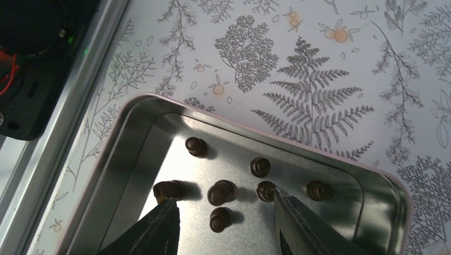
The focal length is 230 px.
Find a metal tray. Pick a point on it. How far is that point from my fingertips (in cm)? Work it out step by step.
Where the fingertips would meet: pixel (231, 210), depth ≈ 9.5 cm
Metal tray: pixel (146, 158), depth ≈ 19.2 cm
Forward = object depth − fingertip depth = 19.2 − 9.5 = 9.7 cm
Right of the fingertips ≈ -6.9 cm
Down from the fingertips ≈ -1.0 cm
Distance = √(forward² + right² + down²) = √(9.7² + (-6.9)² + (-1.0)²) = 11.9 cm
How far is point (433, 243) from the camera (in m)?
0.170
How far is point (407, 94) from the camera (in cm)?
19.2
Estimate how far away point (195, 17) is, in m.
0.219
